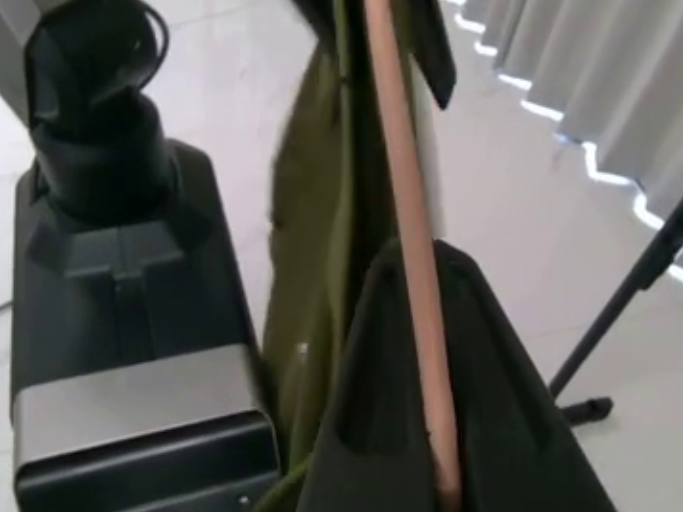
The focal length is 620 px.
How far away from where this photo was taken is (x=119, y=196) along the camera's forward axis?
44.6cm

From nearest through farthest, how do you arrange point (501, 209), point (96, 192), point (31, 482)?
1. point (31, 482)
2. point (96, 192)
3. point (501, 209)

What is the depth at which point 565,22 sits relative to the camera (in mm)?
1821

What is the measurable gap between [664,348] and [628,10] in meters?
0.879

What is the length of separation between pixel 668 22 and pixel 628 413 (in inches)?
38.20

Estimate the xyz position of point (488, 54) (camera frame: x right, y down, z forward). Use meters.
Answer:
(0.516, -0.708, 2.180)

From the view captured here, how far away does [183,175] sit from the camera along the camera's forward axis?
0.497 m

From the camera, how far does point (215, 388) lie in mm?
386

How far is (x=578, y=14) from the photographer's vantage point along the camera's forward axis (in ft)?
5.847

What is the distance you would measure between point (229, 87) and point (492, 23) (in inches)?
38.43

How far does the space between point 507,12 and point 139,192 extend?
6.355 ft

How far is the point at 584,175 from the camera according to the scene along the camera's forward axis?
178.9 cm

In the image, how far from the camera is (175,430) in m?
0.369

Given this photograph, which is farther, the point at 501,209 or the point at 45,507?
the point at 501,209

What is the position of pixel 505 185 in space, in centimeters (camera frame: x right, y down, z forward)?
(45.7, -19.8, 172.0)

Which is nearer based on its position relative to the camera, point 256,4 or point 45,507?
point 45,507

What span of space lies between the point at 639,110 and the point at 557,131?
305 mm

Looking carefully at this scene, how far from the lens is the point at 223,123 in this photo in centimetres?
171.4

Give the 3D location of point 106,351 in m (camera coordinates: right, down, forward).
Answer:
(-0.151, 0.062, 0.402)

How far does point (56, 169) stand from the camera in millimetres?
430

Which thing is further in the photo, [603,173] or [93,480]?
[603,173]

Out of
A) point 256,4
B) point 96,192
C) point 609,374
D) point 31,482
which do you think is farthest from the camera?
point 256,4

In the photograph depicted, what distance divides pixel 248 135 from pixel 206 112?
0.149 meters
